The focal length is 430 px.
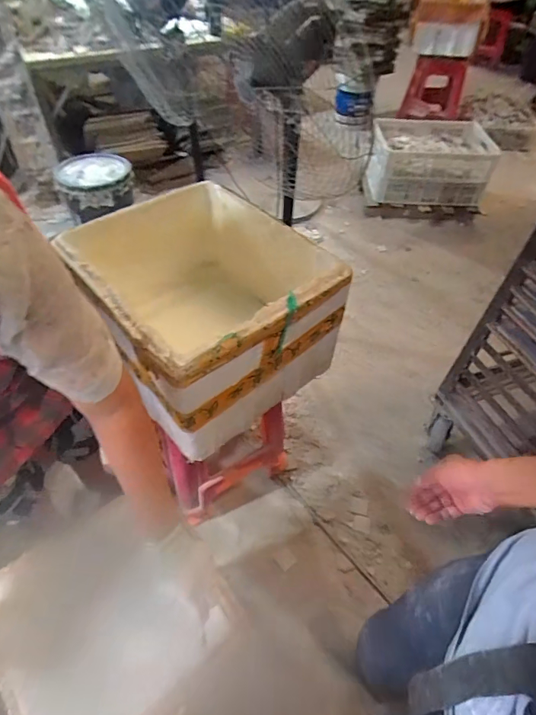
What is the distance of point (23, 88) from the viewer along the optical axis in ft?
6.425

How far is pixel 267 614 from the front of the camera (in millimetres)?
1060

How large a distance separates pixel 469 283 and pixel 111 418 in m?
1.686

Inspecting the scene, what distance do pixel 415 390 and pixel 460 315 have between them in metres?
0.425

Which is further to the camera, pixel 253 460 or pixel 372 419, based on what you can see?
pixel 372 419

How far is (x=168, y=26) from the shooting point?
1582 mm

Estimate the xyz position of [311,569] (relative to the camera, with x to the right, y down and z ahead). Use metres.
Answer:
(0.117, 0.567, 1.144)

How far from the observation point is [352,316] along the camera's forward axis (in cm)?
177.2

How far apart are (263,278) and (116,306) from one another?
374 millimetres

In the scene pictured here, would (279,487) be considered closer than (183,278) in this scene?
No

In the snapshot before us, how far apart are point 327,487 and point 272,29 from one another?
1220 mm

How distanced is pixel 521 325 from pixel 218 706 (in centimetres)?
110.4

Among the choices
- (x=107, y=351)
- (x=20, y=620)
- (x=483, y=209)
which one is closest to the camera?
(x=107, y=351)

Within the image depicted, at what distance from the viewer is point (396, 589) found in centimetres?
113.4

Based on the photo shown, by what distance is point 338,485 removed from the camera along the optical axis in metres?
1.306

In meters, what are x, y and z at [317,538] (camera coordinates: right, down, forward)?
(0.137, 0.506, 1.194)

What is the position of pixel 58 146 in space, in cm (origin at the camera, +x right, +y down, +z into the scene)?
(-109.5, -109.9, 222.7)

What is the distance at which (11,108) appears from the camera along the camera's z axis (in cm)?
199.6

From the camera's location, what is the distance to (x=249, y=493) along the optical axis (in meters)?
1.262

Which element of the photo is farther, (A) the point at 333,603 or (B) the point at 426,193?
(B) the point at 426,193

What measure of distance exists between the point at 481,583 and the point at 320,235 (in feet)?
6.158

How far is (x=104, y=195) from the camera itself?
182.5 cm

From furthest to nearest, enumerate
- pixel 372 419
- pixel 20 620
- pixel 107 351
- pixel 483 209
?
pixel 483 209 > pixel 372 419 > pixel 20 620 > pixel 107 351
